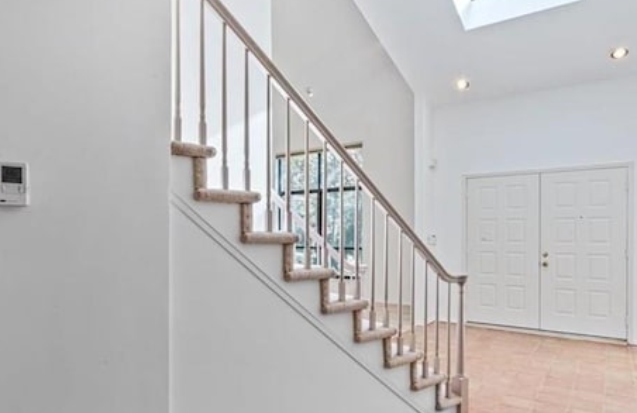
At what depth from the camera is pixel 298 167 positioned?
795 centimetres

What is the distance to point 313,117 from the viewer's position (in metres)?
2.46

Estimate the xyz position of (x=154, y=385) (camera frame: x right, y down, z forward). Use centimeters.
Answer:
(-66, 72, 184)

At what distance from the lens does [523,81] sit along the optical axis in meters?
5.61

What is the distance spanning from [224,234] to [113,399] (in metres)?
0.78

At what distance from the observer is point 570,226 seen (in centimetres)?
541

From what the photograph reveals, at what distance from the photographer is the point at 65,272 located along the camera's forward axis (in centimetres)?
168

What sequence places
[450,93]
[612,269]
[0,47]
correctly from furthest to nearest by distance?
[450,93]
[612,269]
[0,47]

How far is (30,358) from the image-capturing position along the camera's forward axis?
159 centimetres

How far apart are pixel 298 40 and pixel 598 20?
3.80 m

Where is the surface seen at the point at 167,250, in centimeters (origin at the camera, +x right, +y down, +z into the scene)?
(-62, 18, 190)

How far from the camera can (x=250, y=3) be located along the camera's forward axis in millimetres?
4057

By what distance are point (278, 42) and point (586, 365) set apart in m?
5.61

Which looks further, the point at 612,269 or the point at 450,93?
the point at 450,93

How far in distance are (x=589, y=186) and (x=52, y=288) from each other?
5480mm

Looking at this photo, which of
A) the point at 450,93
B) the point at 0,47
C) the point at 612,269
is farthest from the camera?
the point at 450,93

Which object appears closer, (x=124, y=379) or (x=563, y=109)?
(x=124, y=379)

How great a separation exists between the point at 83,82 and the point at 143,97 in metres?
0.21

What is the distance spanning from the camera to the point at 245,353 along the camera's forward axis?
2.09 m

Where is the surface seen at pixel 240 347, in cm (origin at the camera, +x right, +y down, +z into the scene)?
(-35, 64, 208)

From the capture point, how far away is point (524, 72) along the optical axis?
549 centimetres

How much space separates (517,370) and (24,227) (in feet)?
13.3

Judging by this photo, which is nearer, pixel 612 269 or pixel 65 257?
pixel 65 257
